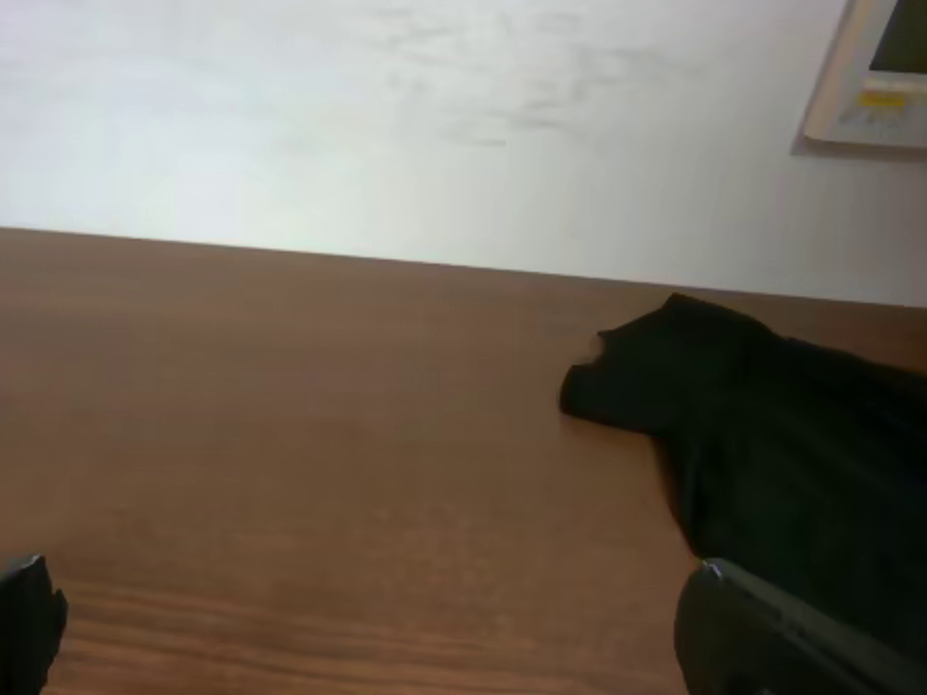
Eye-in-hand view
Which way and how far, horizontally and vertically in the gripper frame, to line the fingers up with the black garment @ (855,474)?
right: 0.267 m and down: 0.146 m
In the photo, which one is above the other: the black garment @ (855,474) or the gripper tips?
the black garment @ (855,474)
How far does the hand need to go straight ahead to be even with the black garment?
0.234 m
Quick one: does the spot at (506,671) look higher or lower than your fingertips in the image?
lower
